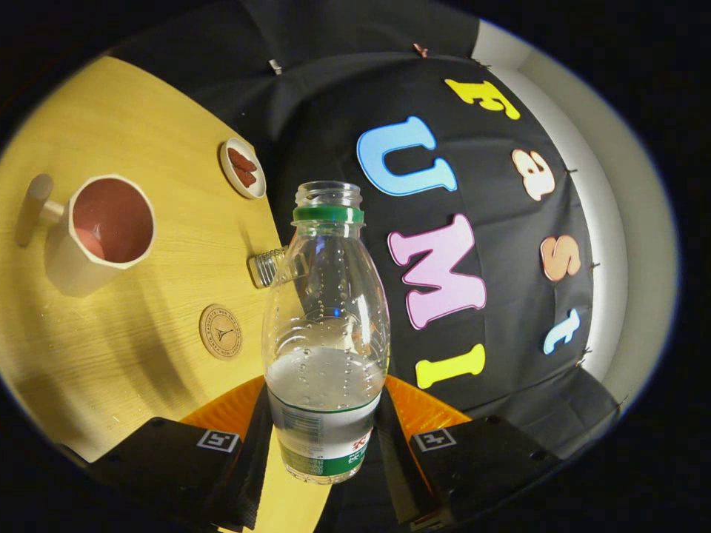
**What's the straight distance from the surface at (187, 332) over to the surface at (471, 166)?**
Around 0.924m.

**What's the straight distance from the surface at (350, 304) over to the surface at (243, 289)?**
Around 0.376m.

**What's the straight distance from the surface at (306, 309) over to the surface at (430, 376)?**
Around 0.829m.

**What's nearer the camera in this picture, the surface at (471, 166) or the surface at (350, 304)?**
The surface at (350, 304).

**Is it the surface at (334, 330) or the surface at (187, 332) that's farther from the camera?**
The surface at (187, 332), by depth.

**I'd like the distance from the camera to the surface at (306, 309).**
That's 0.093m.

